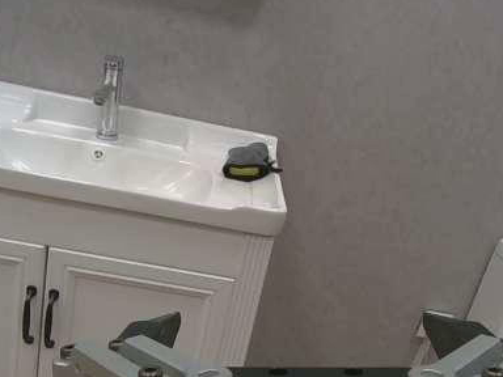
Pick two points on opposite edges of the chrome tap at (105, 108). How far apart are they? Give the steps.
Actual size ≈ 19.3 cm
Opposite edges: (103, 138), (111, 55)
Apparent size = √((111 − 103)² + (138 − 55)²) = 83 px
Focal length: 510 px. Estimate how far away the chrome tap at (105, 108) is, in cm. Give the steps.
Distance = focal length × actual size ÷ apparent size = 510 × 19.3 ÷ 83 = 118.6 cm
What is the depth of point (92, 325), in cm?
92.3
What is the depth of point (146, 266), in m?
0.889
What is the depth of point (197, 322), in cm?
92.9
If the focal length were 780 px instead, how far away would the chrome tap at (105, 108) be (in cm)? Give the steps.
Distance = focal length × actual size ÷ apparent size = 780 × 19.3 ÷ 83 = 181.4 cm
